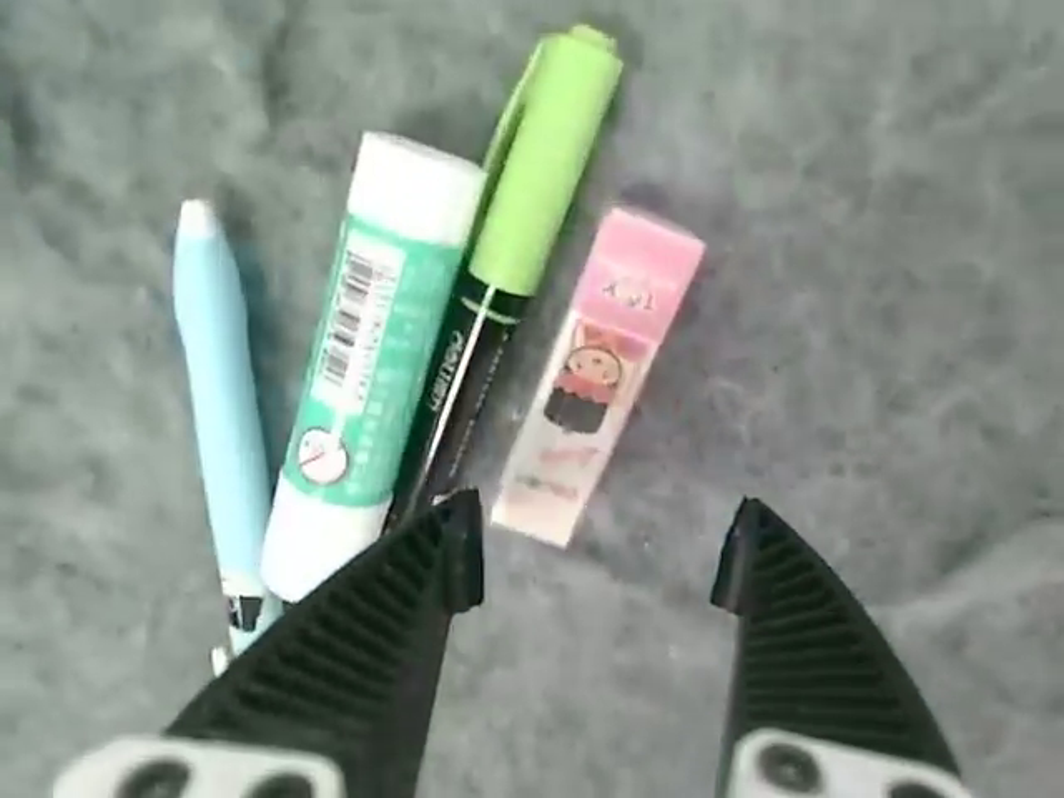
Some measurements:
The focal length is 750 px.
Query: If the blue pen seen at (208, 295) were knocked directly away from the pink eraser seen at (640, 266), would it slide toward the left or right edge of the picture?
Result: left
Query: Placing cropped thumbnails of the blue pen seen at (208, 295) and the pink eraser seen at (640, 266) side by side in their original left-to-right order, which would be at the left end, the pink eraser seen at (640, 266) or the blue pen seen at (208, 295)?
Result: the blue pen
